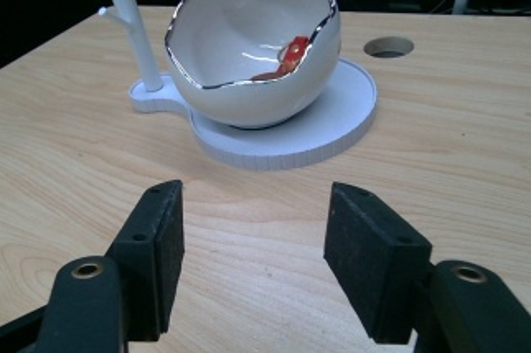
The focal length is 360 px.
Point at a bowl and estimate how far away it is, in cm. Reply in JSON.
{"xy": [253, 48], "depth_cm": 33.5}
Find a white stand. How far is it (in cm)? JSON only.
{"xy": [287, 145], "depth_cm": 27.9}
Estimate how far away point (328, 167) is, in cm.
27.5
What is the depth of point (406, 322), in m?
0.078
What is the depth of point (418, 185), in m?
0.246
